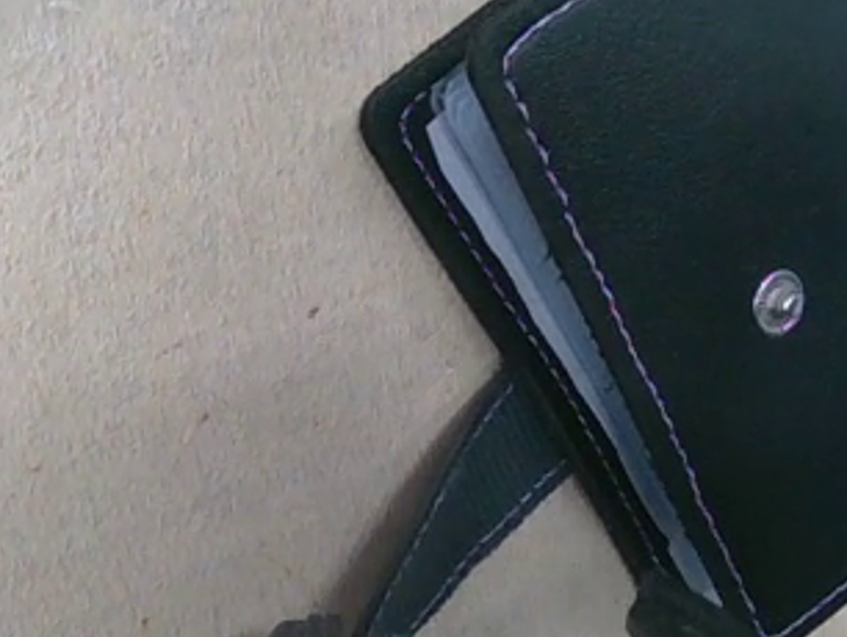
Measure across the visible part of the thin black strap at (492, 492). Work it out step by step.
True size ≈ 3.5 cm
Opposite edges: (425, 622), (536, 408)
Apparent size = √((536 - 425)² + (622 - 408)²) = 241 px
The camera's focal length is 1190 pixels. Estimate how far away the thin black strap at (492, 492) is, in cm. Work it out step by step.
Distance = focal length · true size / apparent size = 1190 · 3.5 / 241 = 17.3 cm
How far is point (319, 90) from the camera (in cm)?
15.0
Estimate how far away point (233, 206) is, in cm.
14.8
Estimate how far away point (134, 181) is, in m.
0.14
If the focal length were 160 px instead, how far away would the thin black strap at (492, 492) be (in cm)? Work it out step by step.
Distance = focal length · true size / apparent size = 160 · 3.5 / 241 = 2.3 cm
